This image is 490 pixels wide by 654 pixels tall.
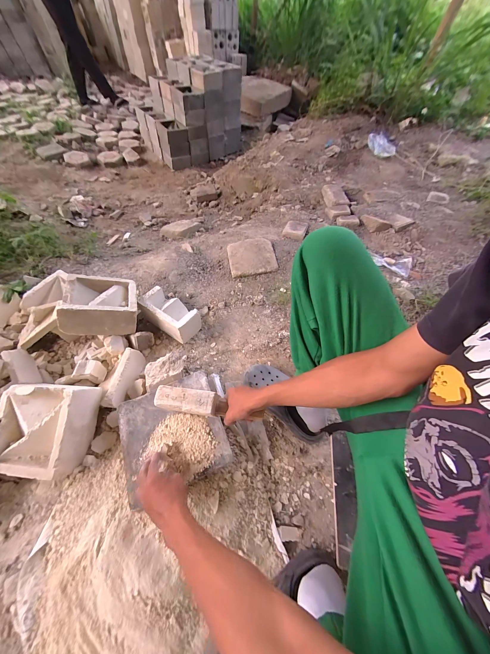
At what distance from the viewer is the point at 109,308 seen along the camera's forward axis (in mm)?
658

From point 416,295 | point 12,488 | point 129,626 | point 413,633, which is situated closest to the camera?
point 413,633

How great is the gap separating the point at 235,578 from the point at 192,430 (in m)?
0.329

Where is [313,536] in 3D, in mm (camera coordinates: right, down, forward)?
(157, 478, 503)

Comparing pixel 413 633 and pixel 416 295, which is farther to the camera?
pixel 416 295

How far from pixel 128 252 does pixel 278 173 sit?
41.47 inches

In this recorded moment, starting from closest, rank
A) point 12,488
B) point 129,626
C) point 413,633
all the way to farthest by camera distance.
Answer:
1. point 413,633
2. point 129,626
3. point 12,488

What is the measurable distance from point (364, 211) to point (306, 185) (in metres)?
0.420

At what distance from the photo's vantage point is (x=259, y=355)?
0.748 m

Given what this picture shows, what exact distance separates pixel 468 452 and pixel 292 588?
1.297 ft

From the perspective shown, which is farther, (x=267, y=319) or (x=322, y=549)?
(x=267, y=319)

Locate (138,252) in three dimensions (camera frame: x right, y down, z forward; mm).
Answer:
(-574, -402, 1182)

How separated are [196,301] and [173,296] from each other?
9.6 centimetres

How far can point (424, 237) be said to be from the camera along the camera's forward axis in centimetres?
106.0

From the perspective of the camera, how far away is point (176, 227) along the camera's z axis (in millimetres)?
1325

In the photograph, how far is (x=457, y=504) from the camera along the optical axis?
230 millimetres

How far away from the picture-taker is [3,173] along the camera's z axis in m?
1.637

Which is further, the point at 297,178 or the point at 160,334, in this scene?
the point at 297,178

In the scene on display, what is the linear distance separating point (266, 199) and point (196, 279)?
81.4cm

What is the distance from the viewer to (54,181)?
1.633 m

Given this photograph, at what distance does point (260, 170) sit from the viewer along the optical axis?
1464 millimetres

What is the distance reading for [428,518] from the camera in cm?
24.4

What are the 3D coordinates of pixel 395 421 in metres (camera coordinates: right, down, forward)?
(0.232, 0.145, 0.339)
